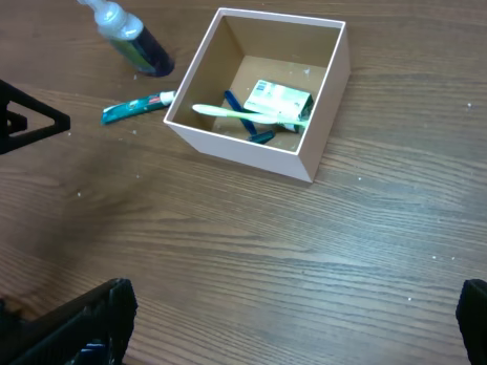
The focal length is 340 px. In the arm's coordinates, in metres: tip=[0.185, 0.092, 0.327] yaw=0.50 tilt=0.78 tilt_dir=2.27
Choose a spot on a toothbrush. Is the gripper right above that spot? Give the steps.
Toothbrush: at (208, 109)
Spot straight below the gripper: (347, 295)
Gap right in the image ≈ -0.177 m
Gap up in the image ≈ 0.241 m
Image right, in the arm's axes = (cos(yaw), sin(yaw)) = (cos(0.50), sin(0.50)) = (0.878, 0.479)
Image up, in the arm's axes = (-sin(yaw), cos(yaw)) = (-0.479, 0.878)
Move = gap right · image right + gap up · image up = -0.177 · (0.878, 0.479) + 0.241 · (-0.479, 0.878) = (-0.271, 0.127) m
New position = tip + move = (0.185, 0.092) + (-0.271, 0.127) = (-0.086, 0.219) m
Distance to move = √((-0.271)² + 0.127²) = 0.299 m
Lined up (within 0.02 m)? 0.299 ≥ 0.02, so no
